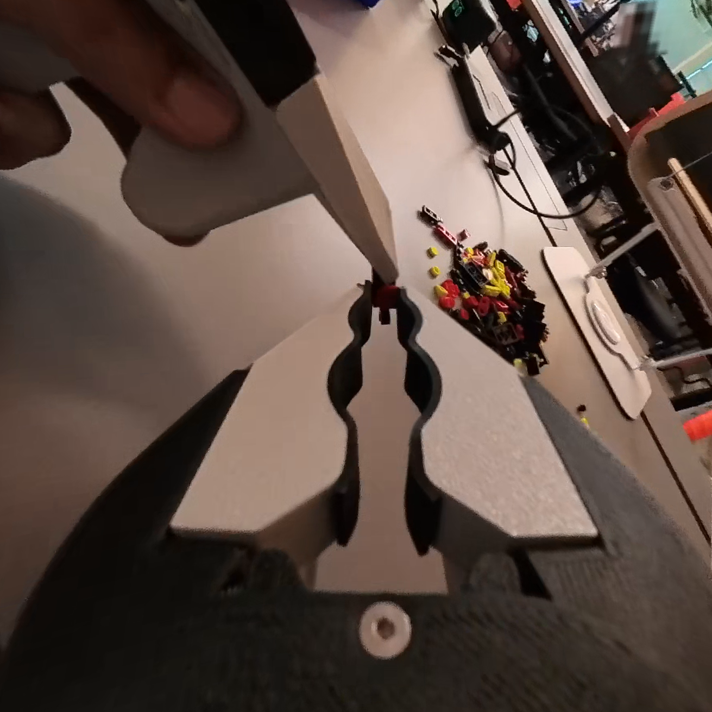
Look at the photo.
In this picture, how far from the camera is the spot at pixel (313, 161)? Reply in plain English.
From where the picture was taken, the spot at pixel (313, 161) is about 10.7cm away.
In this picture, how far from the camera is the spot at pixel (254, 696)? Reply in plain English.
From where the picture was taken, the spot at pixel (254, 696) is about 4.8cm away.
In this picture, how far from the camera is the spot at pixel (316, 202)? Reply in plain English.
From where the picture was taken, the spot at pixel (316, 202) is about 26.2cm away.
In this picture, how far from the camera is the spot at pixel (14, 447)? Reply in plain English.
From where the picture was taken, the spot at pixel (14, 447) is about 13.3cm away.
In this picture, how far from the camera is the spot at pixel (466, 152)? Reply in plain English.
From where the picture was taken, the spot at pixel (466, 152) is about 47.6cm away.
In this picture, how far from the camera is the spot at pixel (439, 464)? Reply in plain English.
From where the picture was taken, the spot at pixel (439, 464) is about 7.5cm away.
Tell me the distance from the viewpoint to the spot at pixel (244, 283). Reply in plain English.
The spot at pixel (244, 283) has a depth from the camera of 20.5cm.
